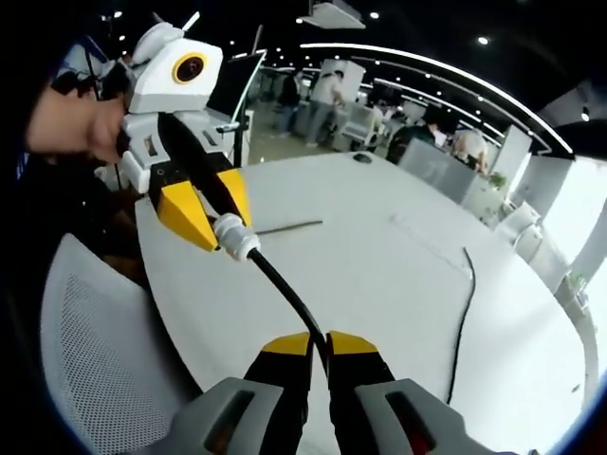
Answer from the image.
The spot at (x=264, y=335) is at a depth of 0.244 metres.
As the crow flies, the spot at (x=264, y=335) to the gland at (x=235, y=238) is 0.190 metres.
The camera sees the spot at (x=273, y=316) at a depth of 0.270 metres.
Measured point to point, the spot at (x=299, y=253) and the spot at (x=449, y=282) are 0.365 metres apart.
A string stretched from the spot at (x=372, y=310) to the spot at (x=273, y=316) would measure 0.161 metres.
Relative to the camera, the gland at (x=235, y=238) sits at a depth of 0.111 metres.
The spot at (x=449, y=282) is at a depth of 0.398 metres.
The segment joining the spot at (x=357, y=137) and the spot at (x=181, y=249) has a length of 2.893 metres.
